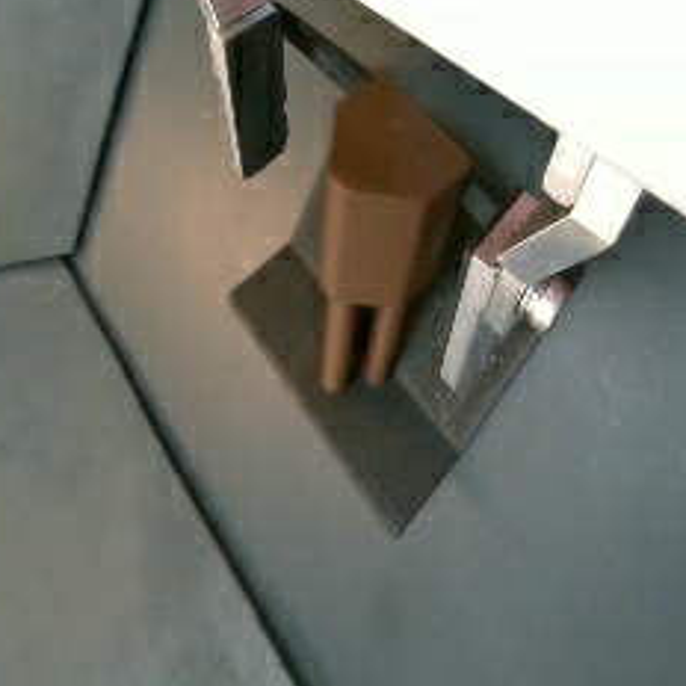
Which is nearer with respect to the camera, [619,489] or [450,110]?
[619,489]

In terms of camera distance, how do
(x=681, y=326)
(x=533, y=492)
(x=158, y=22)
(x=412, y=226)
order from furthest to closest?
1. (x=158, y=22)
2. (x=533, y=492)
3. (x=681, y=326)
4. (x=412, y=226)

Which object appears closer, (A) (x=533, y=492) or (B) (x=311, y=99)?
(A) (x=533, y=492)

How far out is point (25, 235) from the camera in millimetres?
350

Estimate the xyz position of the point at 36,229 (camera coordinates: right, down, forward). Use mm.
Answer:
(-240, -67, 349)

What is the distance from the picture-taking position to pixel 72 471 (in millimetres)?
307

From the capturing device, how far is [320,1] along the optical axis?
0.761 feet

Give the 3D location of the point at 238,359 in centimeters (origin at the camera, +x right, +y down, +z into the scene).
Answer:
(-6.5, 0.7, 28.2)

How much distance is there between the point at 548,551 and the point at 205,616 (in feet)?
0.644

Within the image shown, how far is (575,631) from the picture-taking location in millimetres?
196

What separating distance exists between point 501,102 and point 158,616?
0.281 meters

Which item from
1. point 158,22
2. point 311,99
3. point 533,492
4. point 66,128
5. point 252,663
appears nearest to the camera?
point 533,492

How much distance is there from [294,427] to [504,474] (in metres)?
0.115

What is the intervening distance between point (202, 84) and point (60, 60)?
0.360 feet

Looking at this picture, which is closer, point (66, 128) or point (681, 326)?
point (681, 326)

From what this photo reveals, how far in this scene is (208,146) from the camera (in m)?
0.281

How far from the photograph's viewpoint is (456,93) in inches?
7.96

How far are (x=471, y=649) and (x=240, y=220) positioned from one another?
21.0 centimetres

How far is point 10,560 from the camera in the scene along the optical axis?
0.943ft

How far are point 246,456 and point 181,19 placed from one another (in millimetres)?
211

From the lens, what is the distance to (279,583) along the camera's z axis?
0.280 m

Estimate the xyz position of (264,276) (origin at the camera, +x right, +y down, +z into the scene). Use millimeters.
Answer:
(-40, -26, 237)

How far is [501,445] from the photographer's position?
0.673ft
